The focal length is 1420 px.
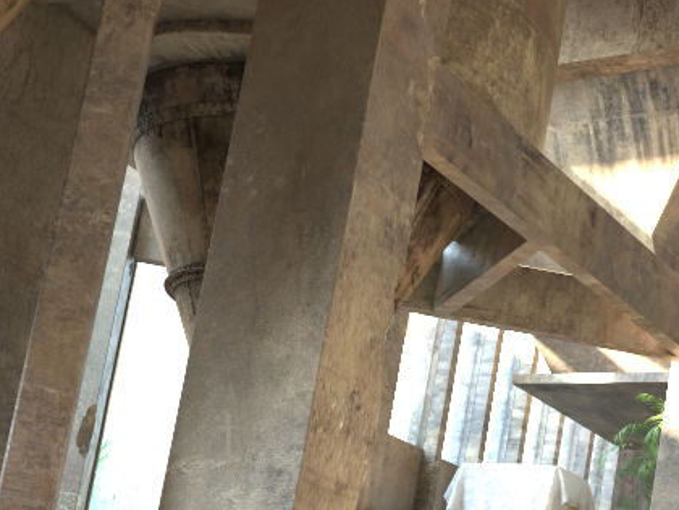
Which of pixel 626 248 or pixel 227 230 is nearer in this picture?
pixel 227 230

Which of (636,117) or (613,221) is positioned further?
(636,117)

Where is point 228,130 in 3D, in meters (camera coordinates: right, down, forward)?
(-0.86, -0.95, 11.84)

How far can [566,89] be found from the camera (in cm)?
1756

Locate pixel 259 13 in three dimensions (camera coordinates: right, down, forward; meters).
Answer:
(-0.50, -1.52, 9.82)

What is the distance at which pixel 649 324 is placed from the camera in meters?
13.7

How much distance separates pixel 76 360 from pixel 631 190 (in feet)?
32.9

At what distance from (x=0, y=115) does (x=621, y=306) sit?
5774 millimetres

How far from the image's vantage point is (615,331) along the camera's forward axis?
575 inches

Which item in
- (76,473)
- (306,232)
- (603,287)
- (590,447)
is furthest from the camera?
(590,447)

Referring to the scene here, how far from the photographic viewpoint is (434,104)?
11.0 meters

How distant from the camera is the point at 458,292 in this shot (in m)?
13.9

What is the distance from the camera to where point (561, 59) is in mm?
17191

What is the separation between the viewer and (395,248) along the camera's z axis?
904 centimetres

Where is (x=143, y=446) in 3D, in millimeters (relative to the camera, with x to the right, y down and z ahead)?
(-7774, 7483, 56606)

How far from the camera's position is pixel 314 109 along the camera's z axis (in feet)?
30.1

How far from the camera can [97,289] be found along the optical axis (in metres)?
9.04

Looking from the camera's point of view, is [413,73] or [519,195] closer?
[413,73]

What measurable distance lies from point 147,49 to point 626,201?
9164 millimetres

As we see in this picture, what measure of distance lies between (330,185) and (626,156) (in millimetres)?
9150

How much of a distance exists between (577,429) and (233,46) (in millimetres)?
11524

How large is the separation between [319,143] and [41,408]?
7.66ft

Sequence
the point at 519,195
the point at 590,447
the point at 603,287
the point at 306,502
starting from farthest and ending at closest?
the point at 590,447 → the point at 603,287 → the point at 519,195 → the point at 306,502
